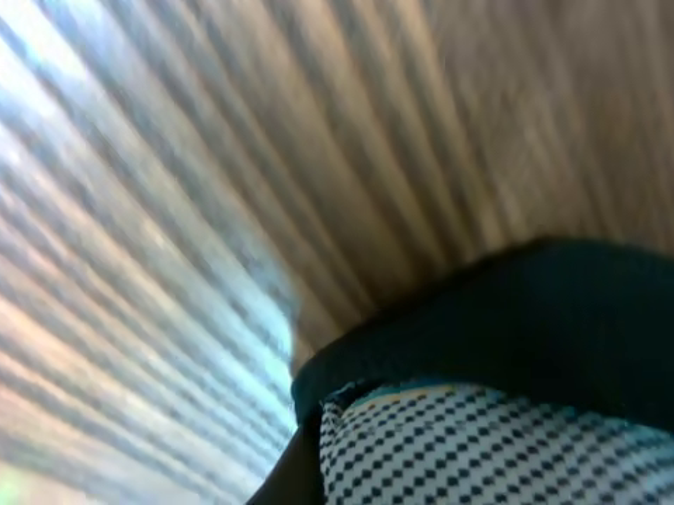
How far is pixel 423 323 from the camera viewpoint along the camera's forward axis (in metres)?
0.083

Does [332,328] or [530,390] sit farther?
[332,328]

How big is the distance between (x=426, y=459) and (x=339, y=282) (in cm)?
3.5

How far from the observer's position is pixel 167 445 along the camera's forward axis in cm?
11.1

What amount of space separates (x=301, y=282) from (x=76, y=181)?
3.9 centimetres

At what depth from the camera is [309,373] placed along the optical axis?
0.094 meters

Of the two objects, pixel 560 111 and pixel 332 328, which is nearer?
pixel 560 111

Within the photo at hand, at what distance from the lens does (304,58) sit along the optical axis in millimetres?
61

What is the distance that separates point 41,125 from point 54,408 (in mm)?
65

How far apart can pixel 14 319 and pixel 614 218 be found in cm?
11.0

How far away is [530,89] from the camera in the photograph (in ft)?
0.218

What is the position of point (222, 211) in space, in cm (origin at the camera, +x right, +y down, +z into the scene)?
(-1.8, -0.7, 7.3)

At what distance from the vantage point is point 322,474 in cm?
6.2

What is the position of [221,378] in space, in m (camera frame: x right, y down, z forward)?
(-0.025, 0.027, 0.098)

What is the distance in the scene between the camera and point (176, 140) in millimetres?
66

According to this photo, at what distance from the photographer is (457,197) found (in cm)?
7.7
